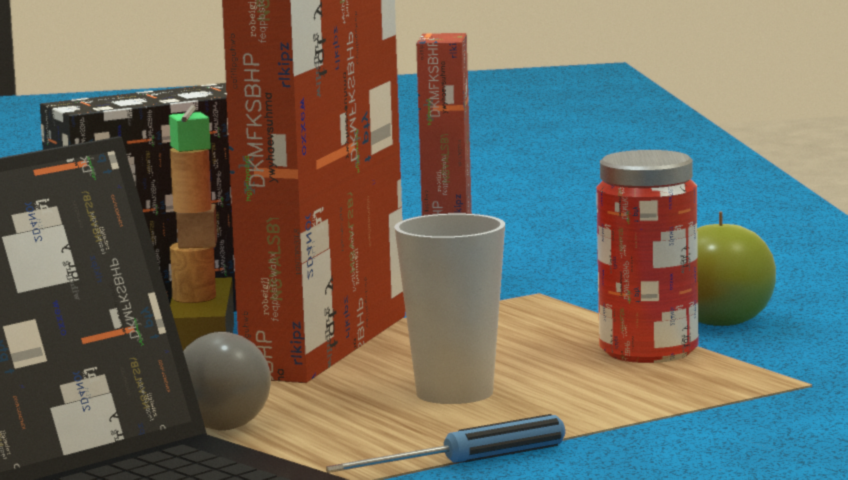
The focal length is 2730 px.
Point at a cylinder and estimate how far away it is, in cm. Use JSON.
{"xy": [192, 274], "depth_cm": 193.5}
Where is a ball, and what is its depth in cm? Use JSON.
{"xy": [228, 379], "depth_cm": 172.1}
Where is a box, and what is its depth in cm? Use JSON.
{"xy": [444, 123], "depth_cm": 210.5}
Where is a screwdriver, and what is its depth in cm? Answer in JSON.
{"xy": [483, 442], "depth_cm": 166.6}
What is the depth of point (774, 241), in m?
2.238
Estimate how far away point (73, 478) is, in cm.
162.0
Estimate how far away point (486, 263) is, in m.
1.775
